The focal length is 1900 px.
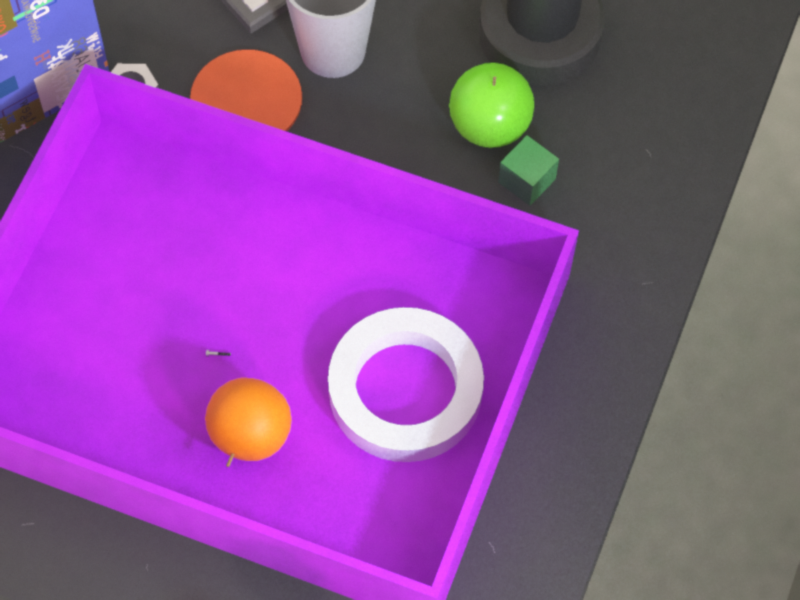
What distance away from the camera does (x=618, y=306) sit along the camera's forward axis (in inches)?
57.49

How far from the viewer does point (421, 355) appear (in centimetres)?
143.7

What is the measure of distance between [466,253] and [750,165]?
96.4cm

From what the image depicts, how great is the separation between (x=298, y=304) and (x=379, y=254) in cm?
7.5

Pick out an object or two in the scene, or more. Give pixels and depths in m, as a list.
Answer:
- coaster (251, 88): 1.536 m

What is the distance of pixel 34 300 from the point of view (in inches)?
57.22

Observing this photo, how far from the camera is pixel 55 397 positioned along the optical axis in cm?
141.9

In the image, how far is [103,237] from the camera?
147.7 cm

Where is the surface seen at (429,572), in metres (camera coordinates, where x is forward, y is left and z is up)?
(1.364, -0.021, -0.195)

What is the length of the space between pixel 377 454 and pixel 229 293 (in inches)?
6.90

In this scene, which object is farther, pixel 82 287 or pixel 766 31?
pixel 766 31

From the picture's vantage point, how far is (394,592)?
130.6 cm

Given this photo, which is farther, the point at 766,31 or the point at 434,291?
the point at 766,31

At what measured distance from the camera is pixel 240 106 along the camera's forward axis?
5.016 feet

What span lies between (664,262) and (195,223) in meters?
0.366

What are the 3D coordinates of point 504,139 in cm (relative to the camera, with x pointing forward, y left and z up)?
(148.6, -8.2, 12.5)

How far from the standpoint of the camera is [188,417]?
1.413 meters
